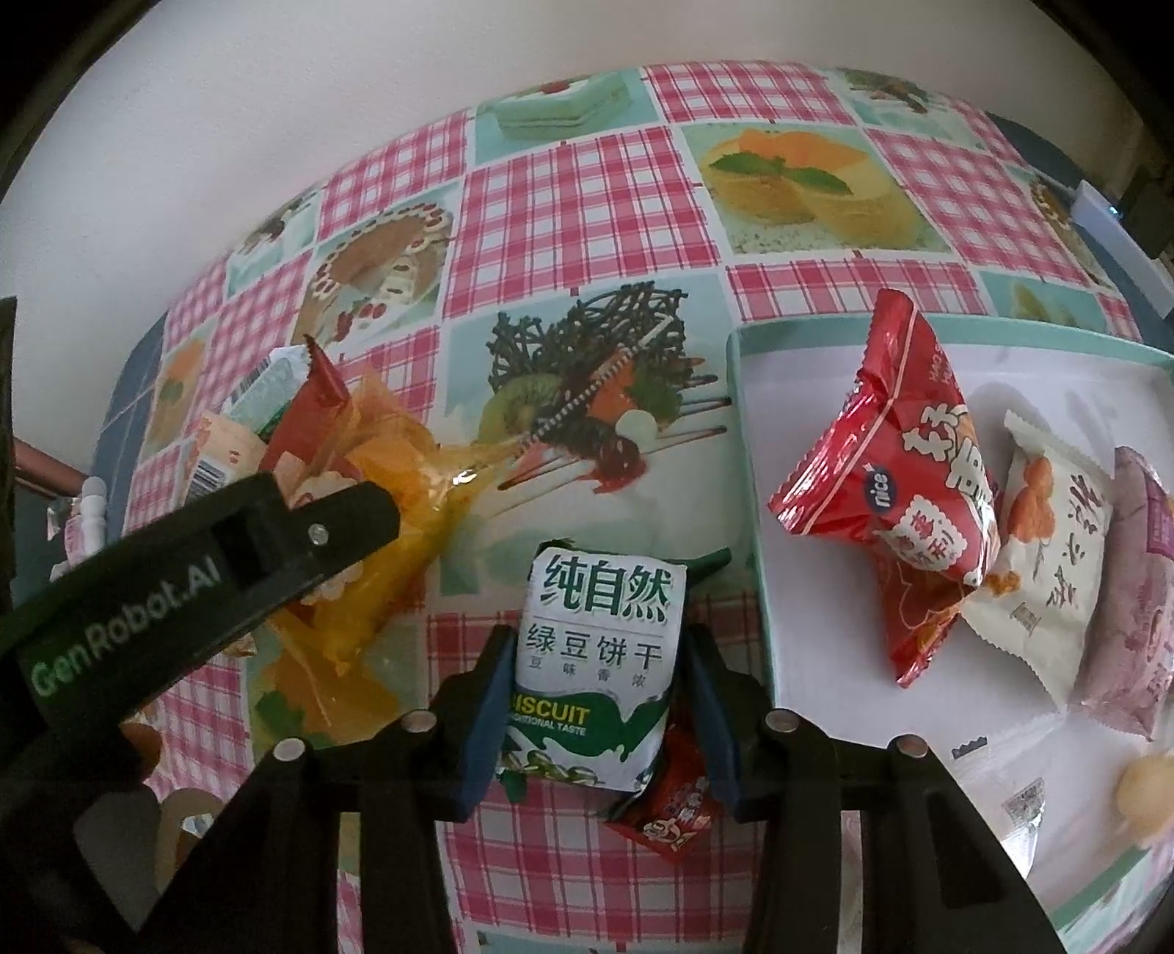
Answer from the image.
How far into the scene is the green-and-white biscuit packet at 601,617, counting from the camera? 10.8 centimetres or so.
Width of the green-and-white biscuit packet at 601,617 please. Maybe 3.8 centimetres.
